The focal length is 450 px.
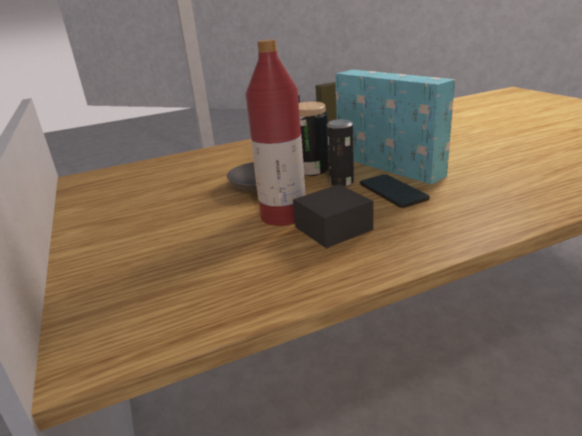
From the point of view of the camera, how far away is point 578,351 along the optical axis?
146.1cm

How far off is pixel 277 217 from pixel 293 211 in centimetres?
3.1

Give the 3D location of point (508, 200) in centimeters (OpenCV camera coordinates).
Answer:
(40.3, -3.2, 83.2)

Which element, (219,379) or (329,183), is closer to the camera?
(329,183)

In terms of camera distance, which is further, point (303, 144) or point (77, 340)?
point (303, 144)

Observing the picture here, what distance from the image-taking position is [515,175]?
933 millimetres

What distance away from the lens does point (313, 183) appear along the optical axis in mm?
982

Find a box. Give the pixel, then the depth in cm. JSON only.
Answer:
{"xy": [399, 121], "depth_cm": 93.4}

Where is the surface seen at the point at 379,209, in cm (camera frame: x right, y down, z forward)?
(16.6, -1.6, 84.3)

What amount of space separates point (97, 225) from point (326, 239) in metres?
0.461

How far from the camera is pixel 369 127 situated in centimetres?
100.4

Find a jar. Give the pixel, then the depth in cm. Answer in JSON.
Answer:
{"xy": [313, 137], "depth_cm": 97.5}

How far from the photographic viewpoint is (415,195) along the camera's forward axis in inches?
34.04

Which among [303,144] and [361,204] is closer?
[361,204]

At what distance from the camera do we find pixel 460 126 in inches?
50.08

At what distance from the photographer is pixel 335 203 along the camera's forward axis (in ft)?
2.468

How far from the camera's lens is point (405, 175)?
970mm

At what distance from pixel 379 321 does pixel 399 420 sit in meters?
0.429

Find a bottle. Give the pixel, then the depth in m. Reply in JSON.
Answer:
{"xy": [275, 136], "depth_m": 0.740}

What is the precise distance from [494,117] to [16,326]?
1290 mm
